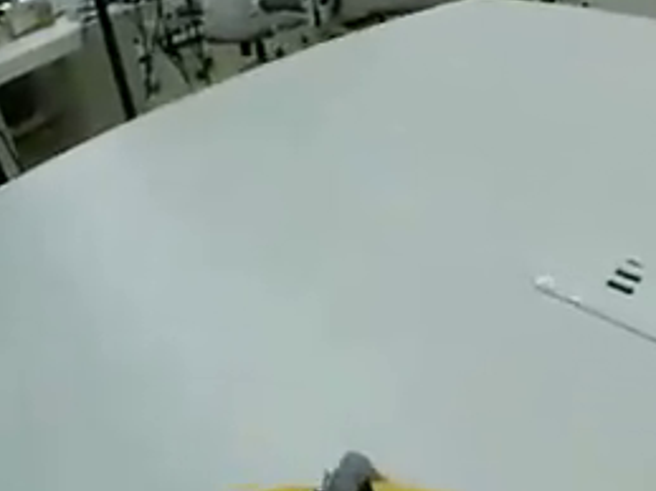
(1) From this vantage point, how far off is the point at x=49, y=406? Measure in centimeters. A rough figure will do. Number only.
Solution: 22
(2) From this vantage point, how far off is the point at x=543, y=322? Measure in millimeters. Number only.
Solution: 212
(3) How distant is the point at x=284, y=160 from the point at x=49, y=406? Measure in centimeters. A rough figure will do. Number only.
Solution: 24
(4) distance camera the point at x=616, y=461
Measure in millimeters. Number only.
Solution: 151
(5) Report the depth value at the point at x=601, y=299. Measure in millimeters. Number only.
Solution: 215
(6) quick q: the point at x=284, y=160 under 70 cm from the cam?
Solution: Yes
